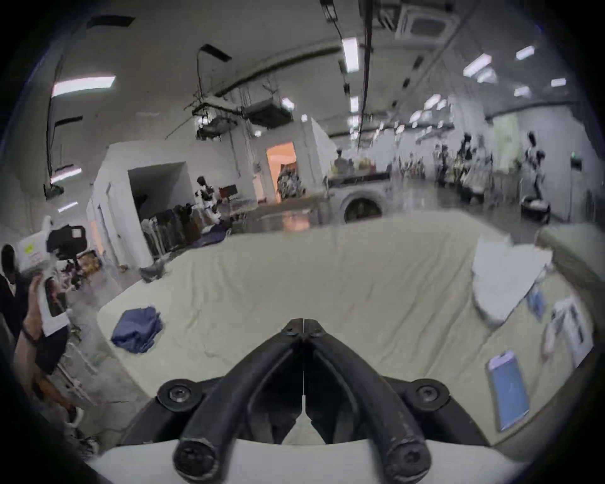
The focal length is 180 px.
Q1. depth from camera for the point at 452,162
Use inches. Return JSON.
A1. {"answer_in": 169.9}

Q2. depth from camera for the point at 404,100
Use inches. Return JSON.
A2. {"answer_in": 208.7}

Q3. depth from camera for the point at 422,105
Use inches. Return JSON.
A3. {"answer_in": 197.8}

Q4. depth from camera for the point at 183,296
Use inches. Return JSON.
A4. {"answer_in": 23.4}

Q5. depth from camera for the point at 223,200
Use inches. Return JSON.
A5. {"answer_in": 213.4}

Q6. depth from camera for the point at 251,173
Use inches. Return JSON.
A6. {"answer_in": 237.2}

